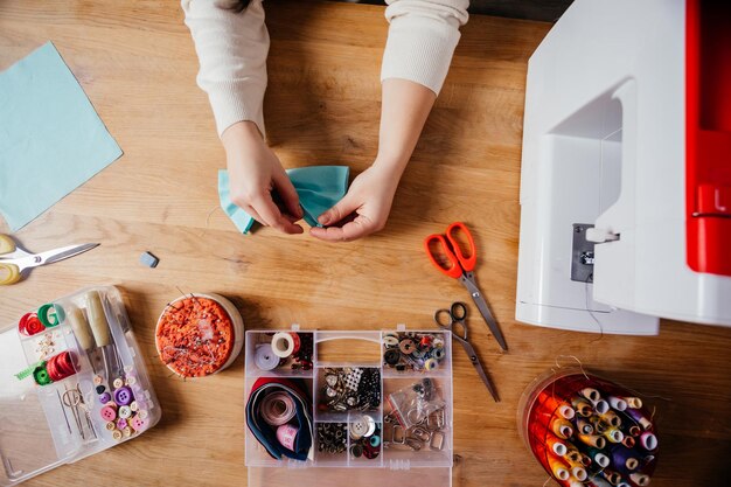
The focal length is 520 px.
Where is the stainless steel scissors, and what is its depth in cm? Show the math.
Pixel: (464, 339)
Edges: (447, 310), (498, 402)
Span in pixels = √((498 − 447)² + (402 − 310)²) = 105 px
Real span ≈ 13.7 cm
Distance from the camera = focal length × real span ÷ span in pixels = 520 × 13.7 ÷ 105 = 67.8 cm
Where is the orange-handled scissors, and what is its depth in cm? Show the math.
Pixel: (461, 269)
Edges: (439, 234), (506, 349)
Span in pixels = √((506 − 439)² + (349 − 234)²) = 133 px
Real span ≈ 17.3 cm
Distance from the camera = focal length × real span ÷ span in pixels = 520 × 17.3 ÷ 133 = 67.6 cm
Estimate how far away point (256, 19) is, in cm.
62.8
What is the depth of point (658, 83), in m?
0.430
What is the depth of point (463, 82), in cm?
68.7
